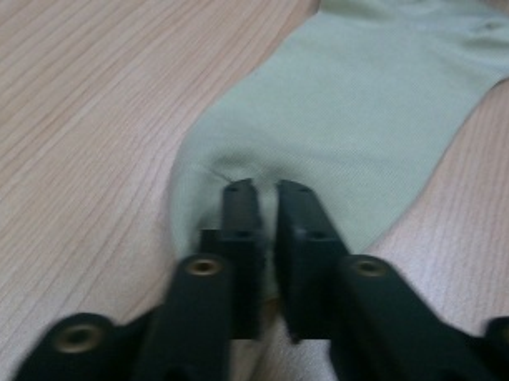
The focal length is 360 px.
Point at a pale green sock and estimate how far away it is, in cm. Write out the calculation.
Position in the image: (340, 120)
Endpoints: (270, 58), (413, 201)
Size in the image = sqrt((413 - 270)**2 + (201 - 58)**2) = 202 px
Physical size ~ 8.0 cm
Depth = focal length * physical size / size in the image = 360 * 8.0 / 202 = 14.3 cm
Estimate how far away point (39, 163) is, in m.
0.126
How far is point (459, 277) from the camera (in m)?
0.109
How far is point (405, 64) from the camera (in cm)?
15.0
